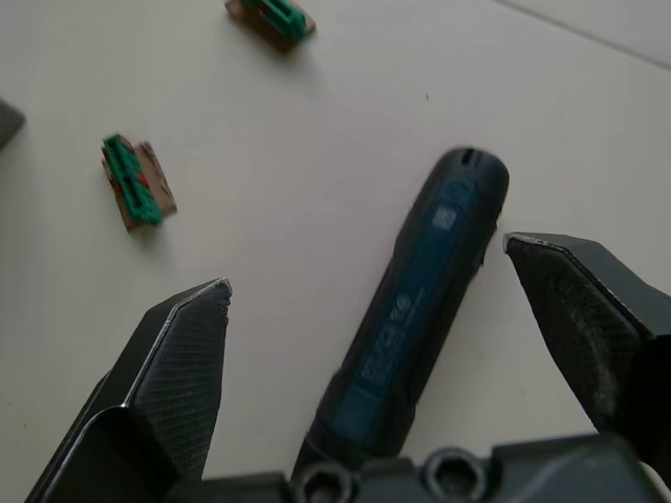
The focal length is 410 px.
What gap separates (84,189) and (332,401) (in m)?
0.15

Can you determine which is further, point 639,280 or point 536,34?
point 536,34

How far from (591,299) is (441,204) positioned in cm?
9.9

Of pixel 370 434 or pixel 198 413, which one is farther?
pixel 370 434

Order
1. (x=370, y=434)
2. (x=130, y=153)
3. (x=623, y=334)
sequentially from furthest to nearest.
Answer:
1. (x=130, y=153)
2. (x=370, y=434)
3. (x=623, y=334)

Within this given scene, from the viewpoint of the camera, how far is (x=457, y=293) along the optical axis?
6.45 inches

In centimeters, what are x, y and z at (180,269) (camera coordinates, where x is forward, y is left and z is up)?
(18.7, 7.1, -1.0)

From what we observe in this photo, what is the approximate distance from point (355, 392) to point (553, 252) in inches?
3.78

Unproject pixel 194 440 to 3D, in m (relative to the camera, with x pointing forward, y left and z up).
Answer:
(0.071, 0.025, -0.034)

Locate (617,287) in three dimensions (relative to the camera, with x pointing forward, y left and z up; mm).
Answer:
(65, -45, -6)

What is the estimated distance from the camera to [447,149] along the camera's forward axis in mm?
199

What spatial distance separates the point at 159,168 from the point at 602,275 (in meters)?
0.18

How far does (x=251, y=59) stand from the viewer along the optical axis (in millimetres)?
204

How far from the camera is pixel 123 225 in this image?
0.19m

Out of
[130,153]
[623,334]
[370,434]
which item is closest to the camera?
[623,334]

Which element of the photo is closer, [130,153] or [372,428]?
[372,428]

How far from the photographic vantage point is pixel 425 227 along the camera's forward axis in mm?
163

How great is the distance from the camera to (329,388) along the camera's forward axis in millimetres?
160

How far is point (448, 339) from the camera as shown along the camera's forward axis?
0.594ft

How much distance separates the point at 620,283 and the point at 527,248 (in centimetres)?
2.6

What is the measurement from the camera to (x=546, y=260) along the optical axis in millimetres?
82

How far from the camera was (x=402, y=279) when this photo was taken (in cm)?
16.0

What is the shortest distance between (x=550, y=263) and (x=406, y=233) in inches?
3.61
